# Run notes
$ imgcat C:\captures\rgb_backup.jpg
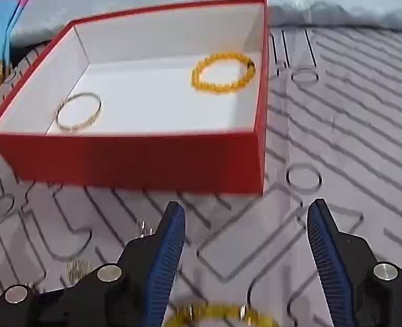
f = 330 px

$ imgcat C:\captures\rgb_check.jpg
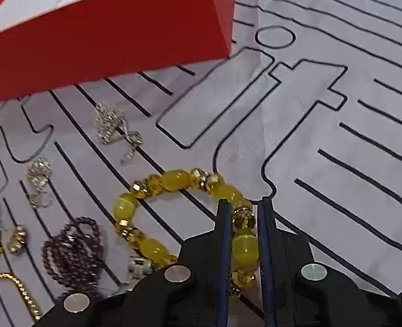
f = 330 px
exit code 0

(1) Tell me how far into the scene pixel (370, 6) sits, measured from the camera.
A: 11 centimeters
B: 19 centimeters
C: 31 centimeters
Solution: B
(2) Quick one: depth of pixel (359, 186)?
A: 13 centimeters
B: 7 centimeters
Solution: A
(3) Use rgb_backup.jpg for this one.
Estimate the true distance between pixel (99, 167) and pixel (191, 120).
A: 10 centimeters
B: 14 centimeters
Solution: A
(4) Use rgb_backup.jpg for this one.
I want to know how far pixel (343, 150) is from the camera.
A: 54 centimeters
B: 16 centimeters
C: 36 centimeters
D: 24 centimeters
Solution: D
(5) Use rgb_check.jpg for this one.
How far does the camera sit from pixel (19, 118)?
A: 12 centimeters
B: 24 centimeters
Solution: B
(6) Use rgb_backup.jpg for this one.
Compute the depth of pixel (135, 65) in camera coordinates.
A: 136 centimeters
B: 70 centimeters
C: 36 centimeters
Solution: C
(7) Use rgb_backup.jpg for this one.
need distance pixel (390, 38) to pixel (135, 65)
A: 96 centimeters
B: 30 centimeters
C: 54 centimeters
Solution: B
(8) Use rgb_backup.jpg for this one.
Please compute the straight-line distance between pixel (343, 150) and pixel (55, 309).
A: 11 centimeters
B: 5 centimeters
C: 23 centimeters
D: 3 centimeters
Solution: C
